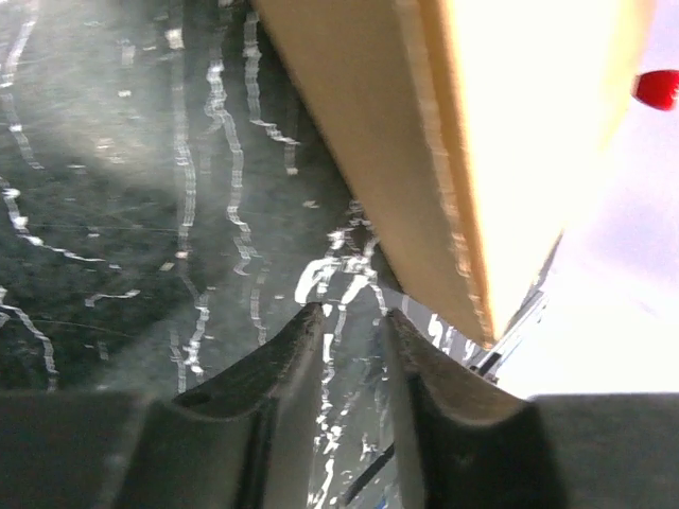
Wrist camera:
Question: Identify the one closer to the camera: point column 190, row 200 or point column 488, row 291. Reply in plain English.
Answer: Point column 190, row 200 is the nearer one.

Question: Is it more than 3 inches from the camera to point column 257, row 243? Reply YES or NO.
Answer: YES.

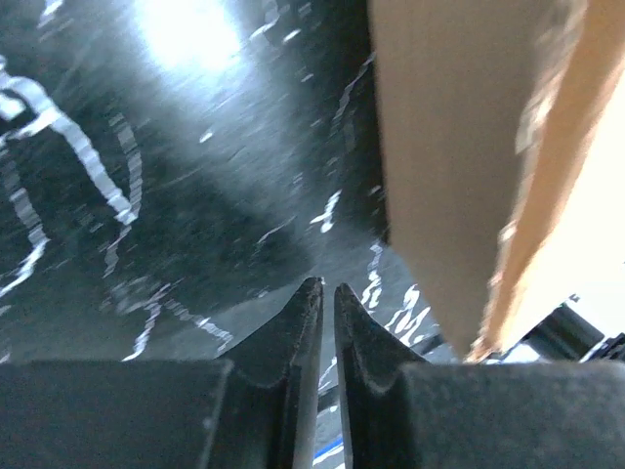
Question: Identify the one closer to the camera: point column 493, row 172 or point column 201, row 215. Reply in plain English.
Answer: Point column 493, row 172 is the nearer one.

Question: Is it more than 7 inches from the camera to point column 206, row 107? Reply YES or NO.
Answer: NO.

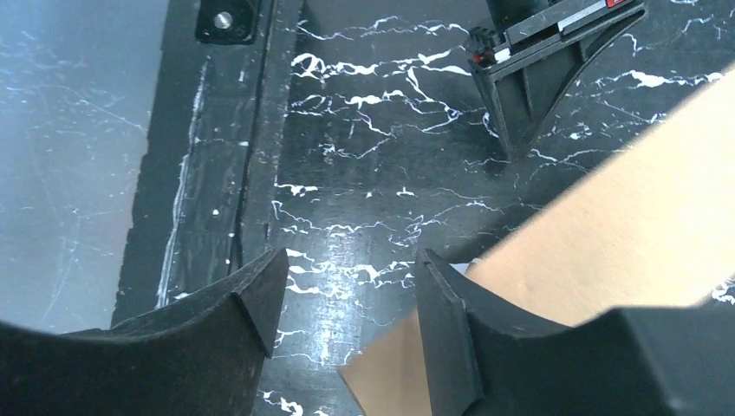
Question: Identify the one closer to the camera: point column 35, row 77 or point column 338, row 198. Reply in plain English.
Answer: Point column 338, row 198 is the nearer one.

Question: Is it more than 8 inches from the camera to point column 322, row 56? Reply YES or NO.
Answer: YES.

